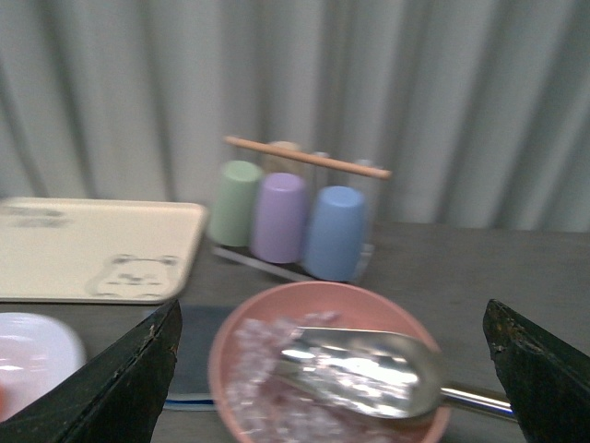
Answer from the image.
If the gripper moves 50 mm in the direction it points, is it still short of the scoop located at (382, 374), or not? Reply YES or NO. YES
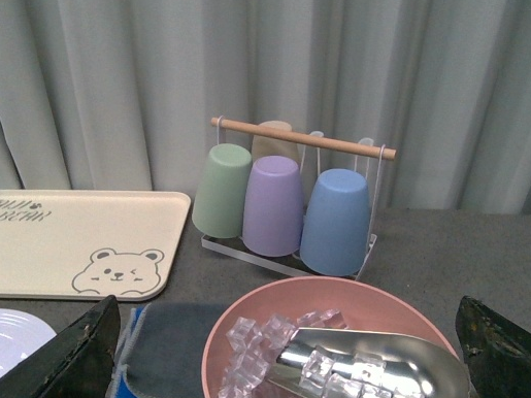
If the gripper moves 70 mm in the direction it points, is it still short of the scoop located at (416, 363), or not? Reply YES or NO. YES
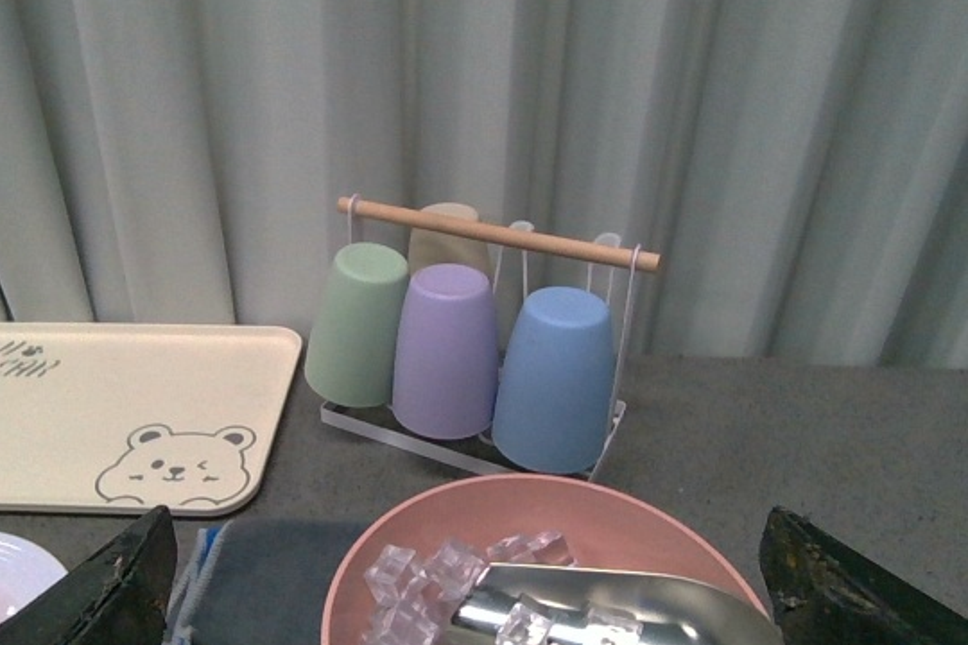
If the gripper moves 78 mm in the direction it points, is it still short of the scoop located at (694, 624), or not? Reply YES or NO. YES
